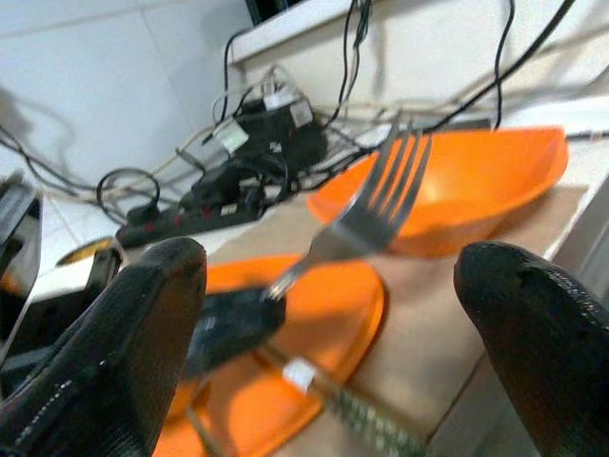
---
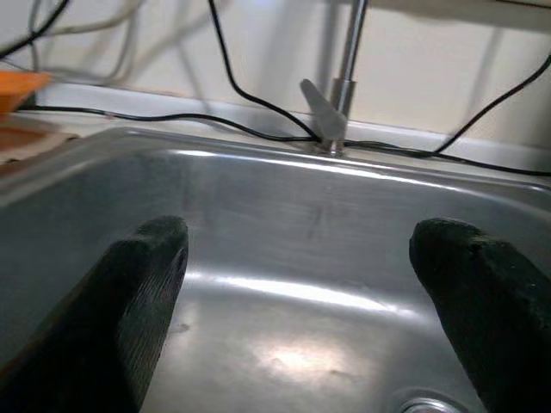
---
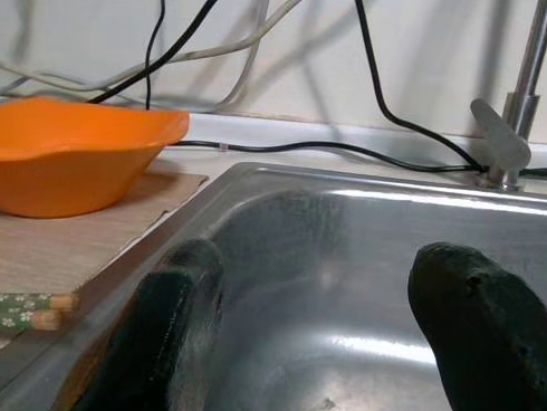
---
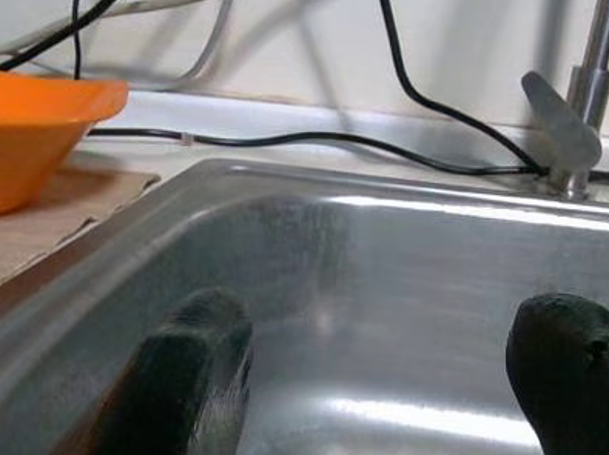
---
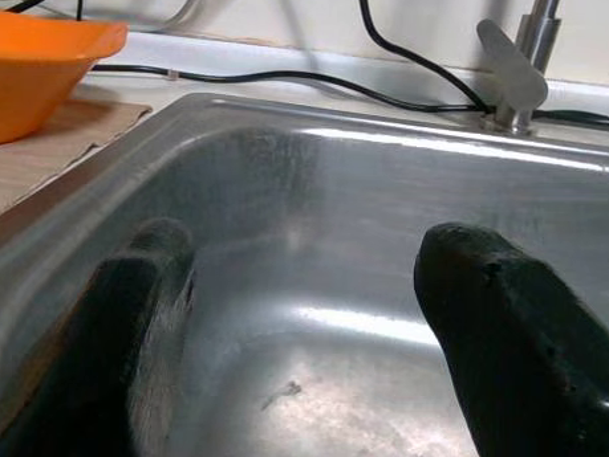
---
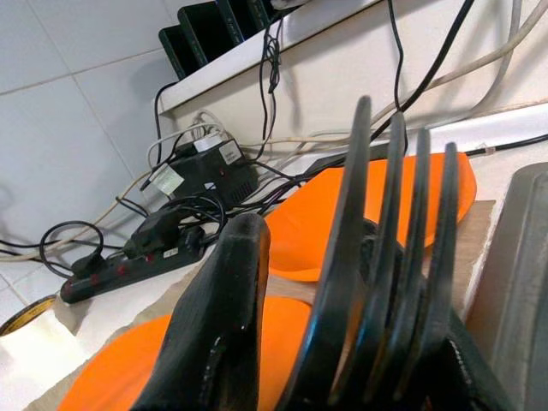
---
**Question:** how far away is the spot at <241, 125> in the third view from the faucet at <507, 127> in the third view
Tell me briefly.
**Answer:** Straight line: 277 millimeters.

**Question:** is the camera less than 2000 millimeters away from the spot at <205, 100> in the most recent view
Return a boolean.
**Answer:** True

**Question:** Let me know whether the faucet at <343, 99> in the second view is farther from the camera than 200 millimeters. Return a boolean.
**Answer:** True

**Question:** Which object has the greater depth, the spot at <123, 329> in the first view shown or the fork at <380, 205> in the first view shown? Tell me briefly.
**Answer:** the fork at <380, 205> in the first view shown

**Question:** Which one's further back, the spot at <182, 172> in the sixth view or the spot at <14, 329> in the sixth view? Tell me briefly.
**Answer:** My answer is the spot at <182, 172> in the sixth view.

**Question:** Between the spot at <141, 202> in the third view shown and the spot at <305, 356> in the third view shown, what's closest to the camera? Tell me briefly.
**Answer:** The spot at <141, 202> in the third view shown, it seems.

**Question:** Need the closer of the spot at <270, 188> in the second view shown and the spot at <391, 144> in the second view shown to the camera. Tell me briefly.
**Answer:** The spot at <270, 188> in the second view shown, it seems.

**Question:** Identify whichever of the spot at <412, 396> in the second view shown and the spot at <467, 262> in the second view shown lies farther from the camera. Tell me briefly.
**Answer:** The spot at <412, 396> in the second view shown is more distant.

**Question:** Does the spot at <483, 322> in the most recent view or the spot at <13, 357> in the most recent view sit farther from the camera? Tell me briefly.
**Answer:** The spot at <13, 357> in the most recent view, I'd say.

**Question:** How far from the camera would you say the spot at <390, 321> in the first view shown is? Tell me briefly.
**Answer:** Roughly 248 millimeters.

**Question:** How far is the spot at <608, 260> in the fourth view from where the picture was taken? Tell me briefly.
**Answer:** The spot at <608, 260> in the fourth view sits about 402 millimeters away.

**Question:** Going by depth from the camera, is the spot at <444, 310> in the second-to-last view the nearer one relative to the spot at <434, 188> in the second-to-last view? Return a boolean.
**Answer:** True

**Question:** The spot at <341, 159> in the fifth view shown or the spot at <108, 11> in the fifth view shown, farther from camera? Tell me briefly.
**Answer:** The more distant is the spot at <108, 11> in the fifth view shown.

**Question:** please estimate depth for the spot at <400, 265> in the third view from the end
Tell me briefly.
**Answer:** About 424 millimeters from the camera.

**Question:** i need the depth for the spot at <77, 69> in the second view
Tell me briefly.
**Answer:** Around 459 millimeters.

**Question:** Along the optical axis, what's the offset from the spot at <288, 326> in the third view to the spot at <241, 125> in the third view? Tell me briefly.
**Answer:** I'd say 91 millimeters.

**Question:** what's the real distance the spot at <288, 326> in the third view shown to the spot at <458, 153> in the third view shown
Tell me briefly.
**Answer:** Roughly 247 millimeters in a straight line.

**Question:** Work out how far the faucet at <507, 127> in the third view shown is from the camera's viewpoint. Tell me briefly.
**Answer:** The faucet at <507, 127> in the third view shown sits about 382 millimeters away.

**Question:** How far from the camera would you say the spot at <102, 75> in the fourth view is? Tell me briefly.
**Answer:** I'd estimate 532 millimeters.

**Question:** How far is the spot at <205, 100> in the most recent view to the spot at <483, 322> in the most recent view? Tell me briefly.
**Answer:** 609 millimeters

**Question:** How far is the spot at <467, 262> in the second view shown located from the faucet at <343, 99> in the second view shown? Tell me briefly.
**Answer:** About 356 millimeters.

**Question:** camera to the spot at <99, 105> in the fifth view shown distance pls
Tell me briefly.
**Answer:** Roughly 373 millimeters from the viewpoint.

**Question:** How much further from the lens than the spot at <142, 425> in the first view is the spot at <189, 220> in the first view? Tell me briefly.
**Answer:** 478 millimeters.

